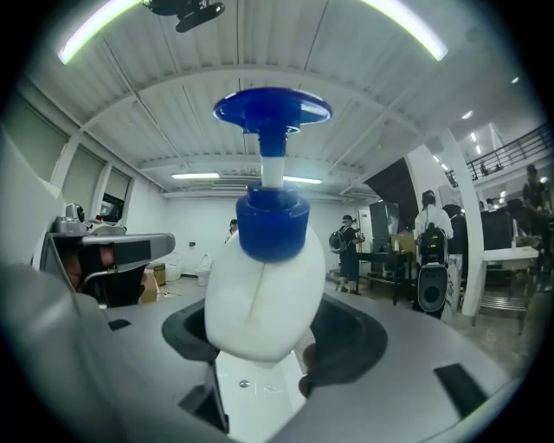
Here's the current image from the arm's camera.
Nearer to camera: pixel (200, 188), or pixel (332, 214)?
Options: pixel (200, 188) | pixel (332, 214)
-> pixel (200, 188)
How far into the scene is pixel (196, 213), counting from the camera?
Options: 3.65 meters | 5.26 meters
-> 3.65 meters
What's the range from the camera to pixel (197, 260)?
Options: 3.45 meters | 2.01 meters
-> 3.45 meters
